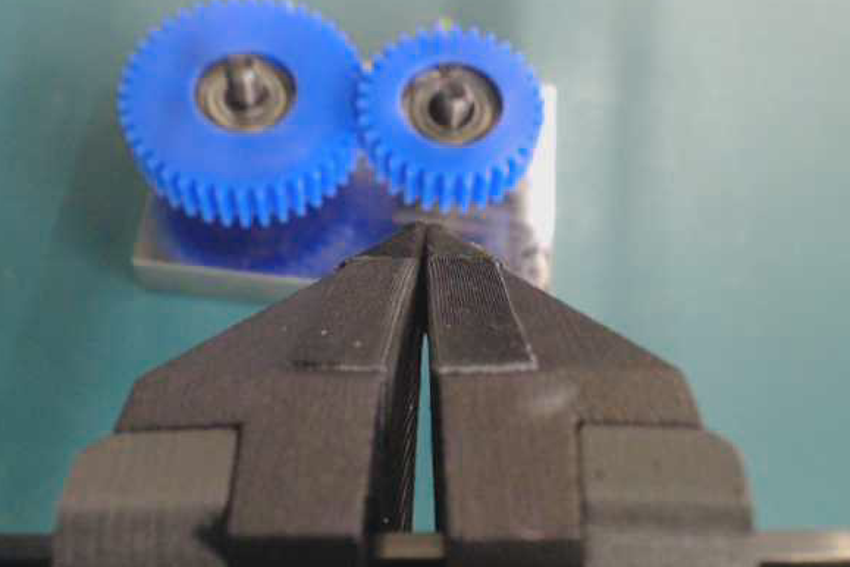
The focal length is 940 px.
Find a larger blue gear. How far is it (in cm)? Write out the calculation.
Pixel: (222, 175)
Edges: (119, 111), (353, 111)
Apparent span = 353 - 119 = 234 px
Physical span ~ 7.6 cm
Distance = focal length * physical span / apparent span = 940 * 7.6 / 234 = 30.5 cm
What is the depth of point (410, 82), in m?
0.311
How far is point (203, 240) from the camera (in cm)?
32.8
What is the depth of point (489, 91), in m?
0.315
